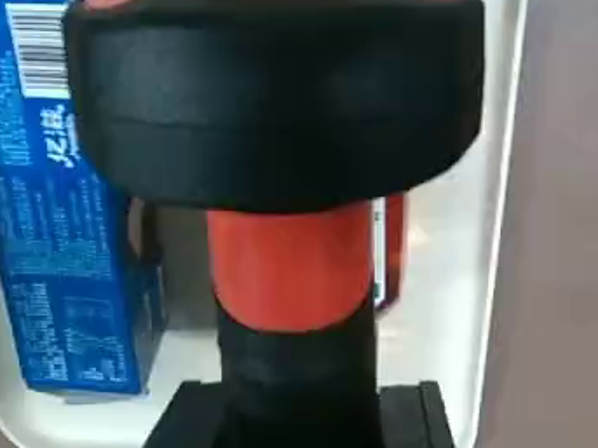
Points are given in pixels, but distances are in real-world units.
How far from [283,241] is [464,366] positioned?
0.924 feet

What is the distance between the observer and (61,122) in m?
0.255

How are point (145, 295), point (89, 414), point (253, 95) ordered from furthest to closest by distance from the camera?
point (89, 414)
point (145, 295)
point (253, 95)

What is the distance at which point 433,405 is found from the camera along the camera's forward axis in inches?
5.13

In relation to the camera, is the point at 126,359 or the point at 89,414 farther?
the point at 89,414

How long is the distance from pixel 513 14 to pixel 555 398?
0.207 metres

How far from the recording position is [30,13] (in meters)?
0.237

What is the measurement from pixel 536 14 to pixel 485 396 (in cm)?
20.2

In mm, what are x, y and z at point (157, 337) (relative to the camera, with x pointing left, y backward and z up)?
(66, -328, -54)

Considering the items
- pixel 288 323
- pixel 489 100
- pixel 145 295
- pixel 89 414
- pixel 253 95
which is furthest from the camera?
pixel 89 414

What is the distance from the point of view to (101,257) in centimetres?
27.7

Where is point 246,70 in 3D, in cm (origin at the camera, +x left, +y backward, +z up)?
(0.6, -7.5, 1.7)

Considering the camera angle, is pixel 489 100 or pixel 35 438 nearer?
pixel 489 100

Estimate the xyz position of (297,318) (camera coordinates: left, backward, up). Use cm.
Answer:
(0.0, -10.0, -1.4)

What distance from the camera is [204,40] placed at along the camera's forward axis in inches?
2.96

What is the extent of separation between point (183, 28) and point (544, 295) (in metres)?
0.293

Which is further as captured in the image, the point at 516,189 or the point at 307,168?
the point at 516,189

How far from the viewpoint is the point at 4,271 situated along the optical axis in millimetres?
287

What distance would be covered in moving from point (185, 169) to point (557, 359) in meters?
0.313

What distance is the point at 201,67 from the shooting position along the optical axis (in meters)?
0.076

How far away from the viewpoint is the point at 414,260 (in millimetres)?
326

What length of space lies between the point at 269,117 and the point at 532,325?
0.295 metres

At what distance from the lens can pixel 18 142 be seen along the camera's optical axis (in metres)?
0.260
